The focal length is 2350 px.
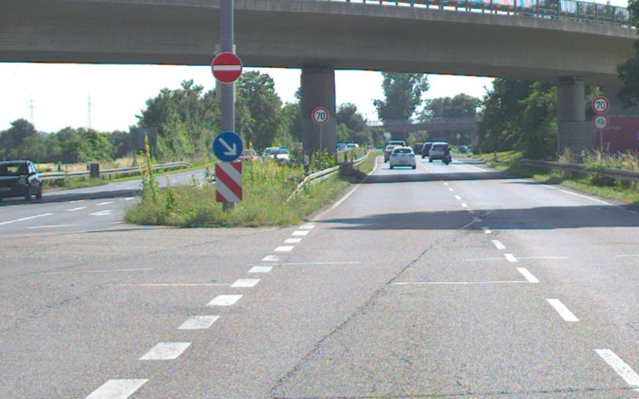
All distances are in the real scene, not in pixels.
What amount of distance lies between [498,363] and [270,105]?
28.6 meters

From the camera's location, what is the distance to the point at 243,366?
53.8 feet

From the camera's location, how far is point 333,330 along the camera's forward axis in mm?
19612

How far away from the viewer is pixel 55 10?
80.4 meters

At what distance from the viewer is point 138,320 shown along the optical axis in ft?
67.1

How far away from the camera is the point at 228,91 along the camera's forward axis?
44767 mm

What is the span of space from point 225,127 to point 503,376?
29623mm

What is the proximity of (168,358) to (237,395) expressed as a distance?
265cm

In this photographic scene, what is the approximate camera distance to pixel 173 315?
70.5 ft

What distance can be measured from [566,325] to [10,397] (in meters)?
6.62

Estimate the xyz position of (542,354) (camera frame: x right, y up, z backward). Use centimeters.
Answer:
(163, -113, -1710)

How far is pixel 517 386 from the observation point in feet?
48.7

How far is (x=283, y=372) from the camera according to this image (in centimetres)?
1583

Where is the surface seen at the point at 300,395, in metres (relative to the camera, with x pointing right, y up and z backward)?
(-0.12, -1.19, -14.37)

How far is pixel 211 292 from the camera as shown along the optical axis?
80.7 ft

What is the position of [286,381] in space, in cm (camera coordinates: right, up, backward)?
(-21, -118, -1531)
